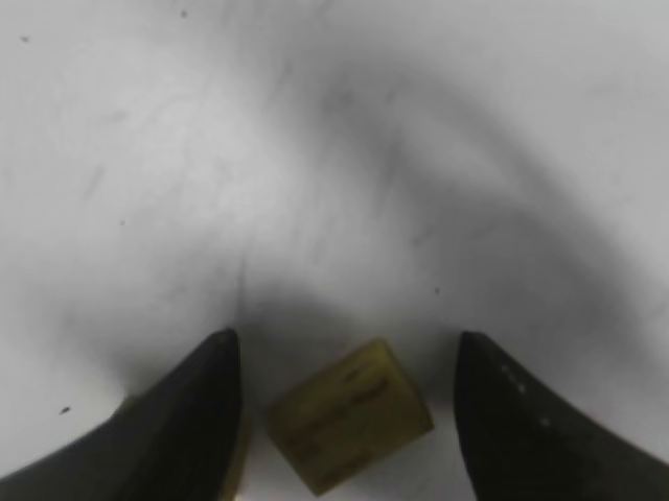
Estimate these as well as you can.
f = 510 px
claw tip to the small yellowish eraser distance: 0.4 in
